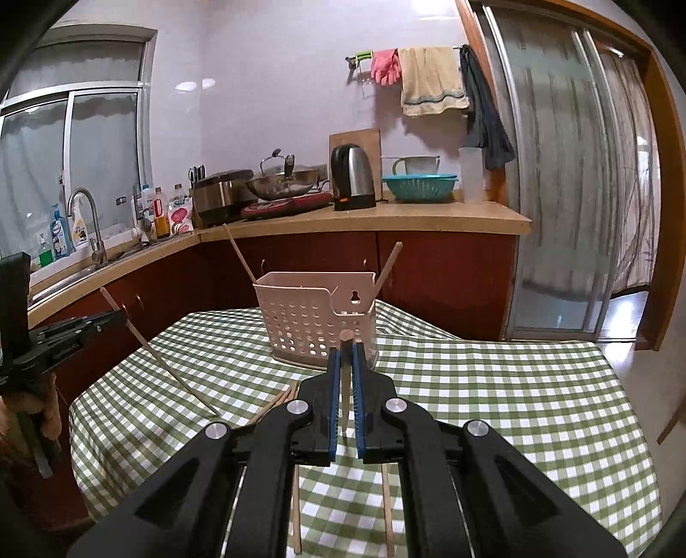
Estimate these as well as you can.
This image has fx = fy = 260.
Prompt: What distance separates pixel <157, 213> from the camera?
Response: I'd estimate 106.7 cm.

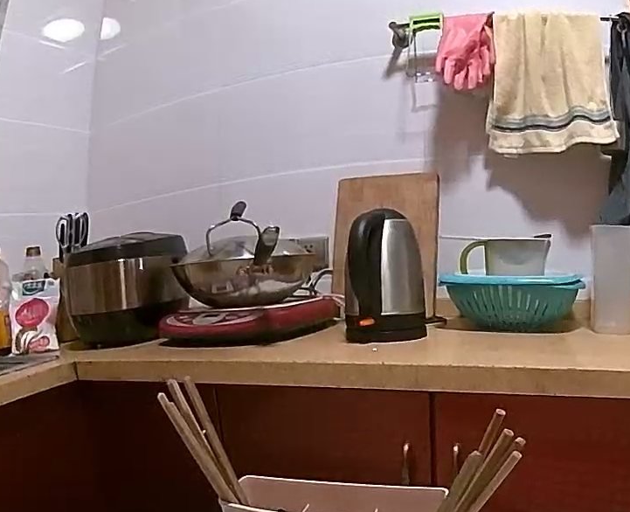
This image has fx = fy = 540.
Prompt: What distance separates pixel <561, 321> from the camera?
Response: I'd estimate 107.8 cm.

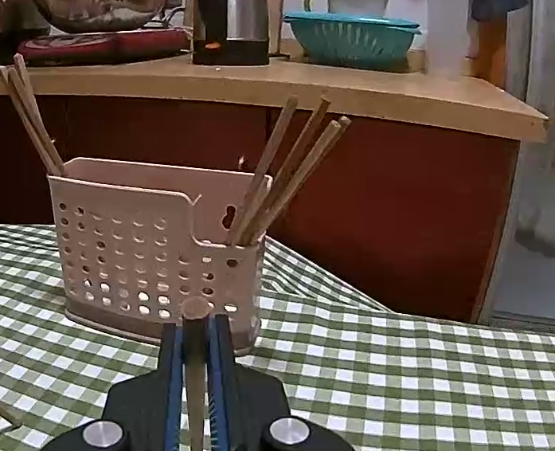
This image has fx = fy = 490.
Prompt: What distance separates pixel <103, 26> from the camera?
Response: I'd estimate 92.8 cm.

